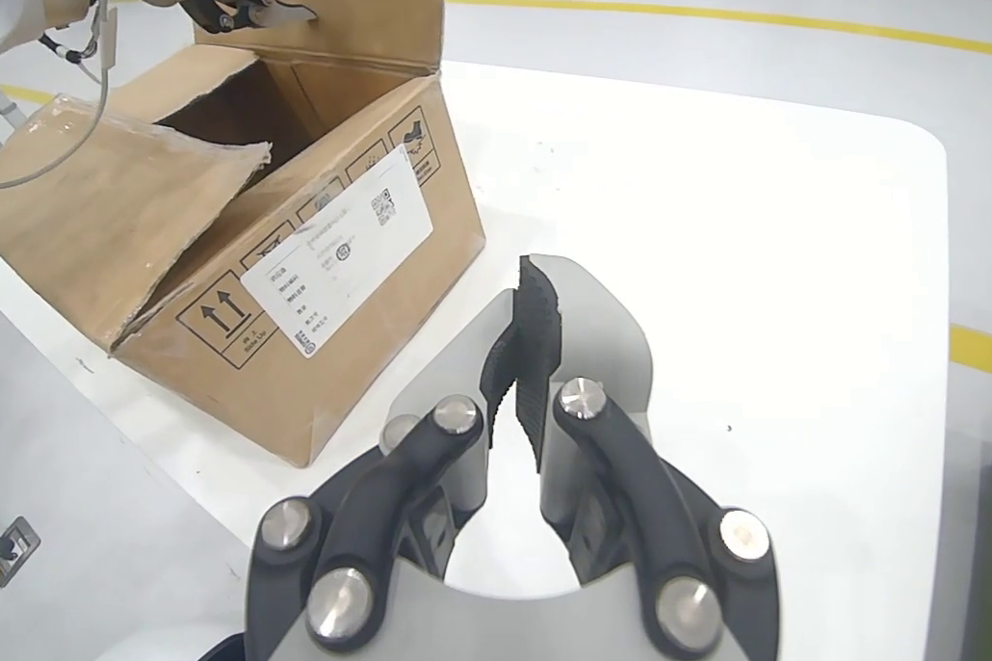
Query: Can you estimate how long the white shipping label near x=322, y=273 is in millimeters? Number only.
Result: 124
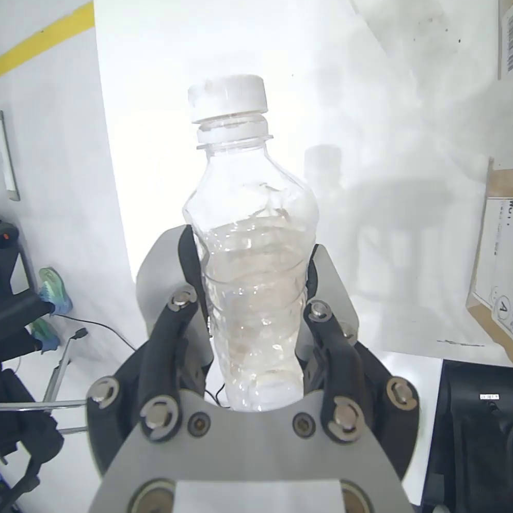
Query: Can you estimate how long the white cap near x=236, y=94 is in millimeters? Number only.
Result: 31
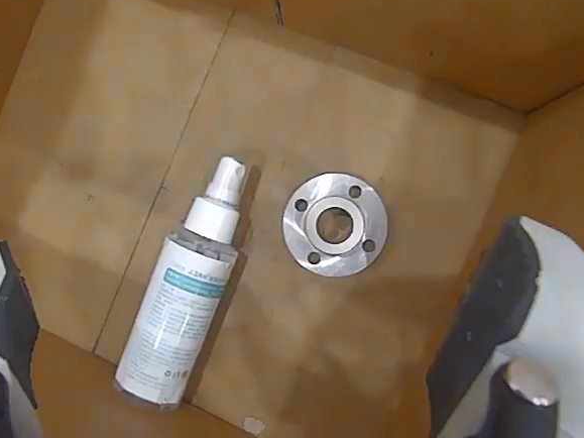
Query: Can you estimate how long the spray bottle near x=195, y=264 is in millimeters? Number only.
Result: 134
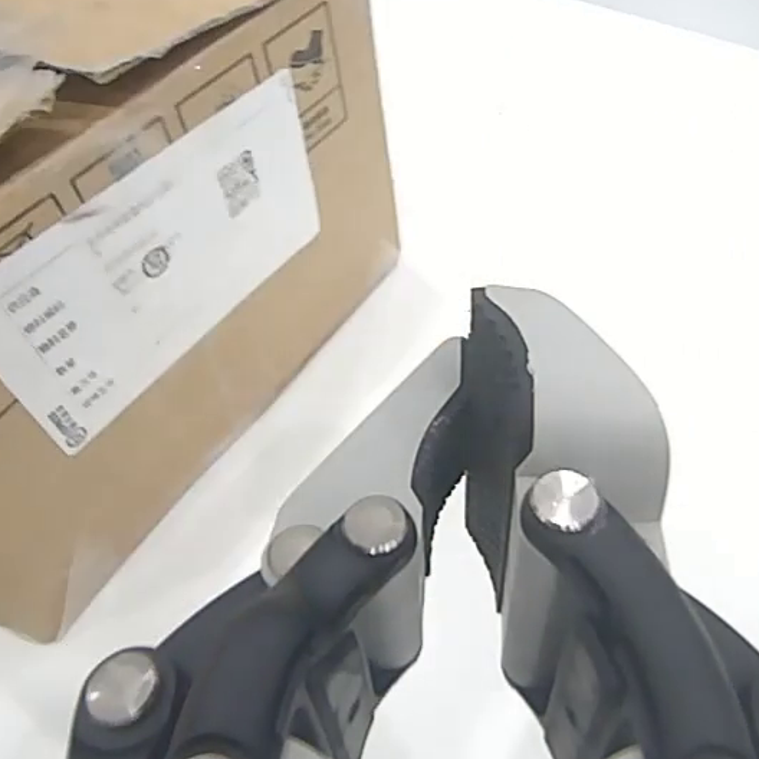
Query: Can you estimate how long the white printed label near x=111, y=298 is in millimeters? Number only.
Result: 128
